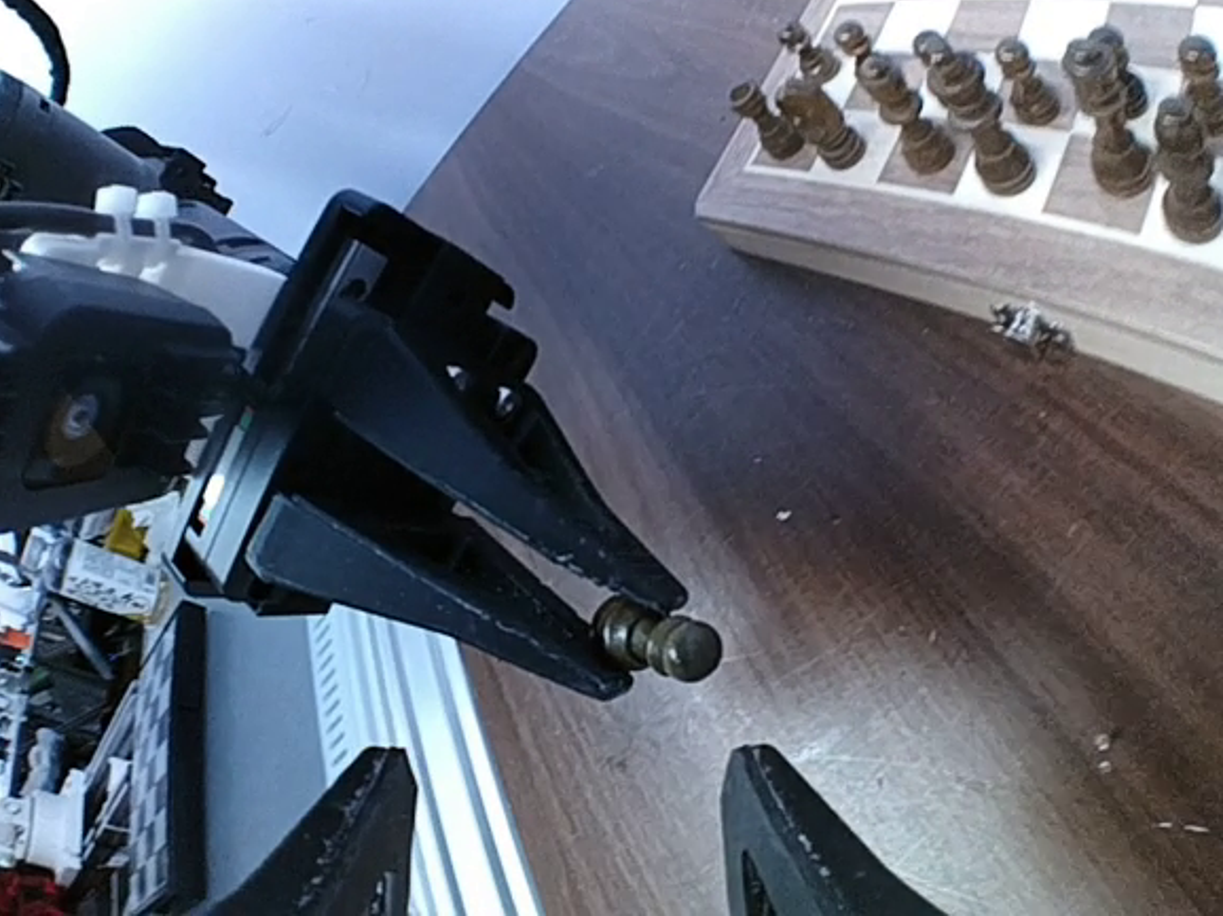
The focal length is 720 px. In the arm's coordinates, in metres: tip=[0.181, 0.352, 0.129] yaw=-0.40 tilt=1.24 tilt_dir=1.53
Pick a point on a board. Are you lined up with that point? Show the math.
Board: pixel (1088, 261)
Spot straight below the gripper: (888, 800)
Offset right in the picture ≈ 0.103 m
Offset up in the picture ≈ 0.105 m
Picture right, in the arm's axes = (cos(yaw), sin(yaw)) = (cos(-0.40), sin(-0.40)) = (0.921, -0.389)
Picture up, in the arm's axes = (-sin(yaw), cos(yaw)) = (0.389, 0.921)
Move = offset right * picture right + offset up * picture up = 0.103 * (0.921, -0.389) + 0.105 * (0.389, 0.921) = (0.136, 0.057) m
Target = tip + move = (0.181, 0.352) + (0.136, 0.057) = (0.317, 0.409) m
Distance to move = sqrt(0.136^2 + 0.057^2) = 0.147 m
Lined up (within 0.02 m)? 0.147 >= 0.02, so no
